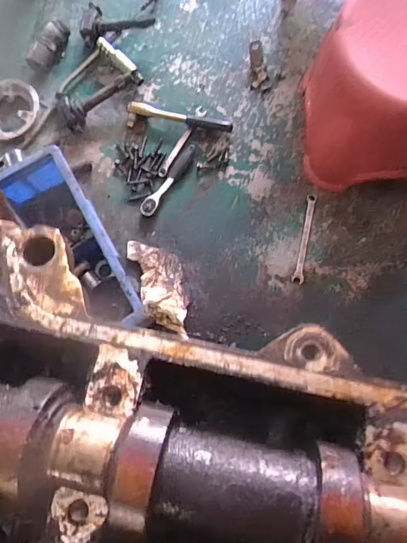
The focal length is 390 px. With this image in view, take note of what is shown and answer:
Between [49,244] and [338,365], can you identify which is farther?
[49,244]

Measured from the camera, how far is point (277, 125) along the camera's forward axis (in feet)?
2.25

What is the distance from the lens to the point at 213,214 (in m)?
0.67

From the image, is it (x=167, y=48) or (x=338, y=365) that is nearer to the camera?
(x=338, y=365)

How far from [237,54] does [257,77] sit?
6.0cm

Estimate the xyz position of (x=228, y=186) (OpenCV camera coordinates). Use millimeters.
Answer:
(43, -146, 675)

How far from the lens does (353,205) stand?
2.088ft

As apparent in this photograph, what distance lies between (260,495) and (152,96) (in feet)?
2.40

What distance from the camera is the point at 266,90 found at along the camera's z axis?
70.0 cm

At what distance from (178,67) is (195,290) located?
41.5 cm

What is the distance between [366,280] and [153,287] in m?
0.35

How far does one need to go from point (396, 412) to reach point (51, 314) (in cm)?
11.7

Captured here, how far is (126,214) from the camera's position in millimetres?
693

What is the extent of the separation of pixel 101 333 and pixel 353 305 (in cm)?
56.7

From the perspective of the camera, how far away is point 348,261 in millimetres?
637

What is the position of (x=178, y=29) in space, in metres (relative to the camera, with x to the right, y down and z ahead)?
(-0.046, -0.450, 0.737)

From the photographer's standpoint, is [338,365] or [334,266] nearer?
[338,365]

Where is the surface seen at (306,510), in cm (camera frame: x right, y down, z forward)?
(2.6, 6.1, 9.7)

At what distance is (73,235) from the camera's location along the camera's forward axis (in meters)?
0.67

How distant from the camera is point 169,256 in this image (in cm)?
67.0

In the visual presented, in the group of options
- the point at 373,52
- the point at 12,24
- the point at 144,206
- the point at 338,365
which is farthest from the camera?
the point at 12,24

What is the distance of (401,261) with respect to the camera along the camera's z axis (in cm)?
61.8

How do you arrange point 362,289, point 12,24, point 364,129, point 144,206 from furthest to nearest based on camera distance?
1. point 12,24
2. point 144,206
3. point 362,289
4. point 364,129
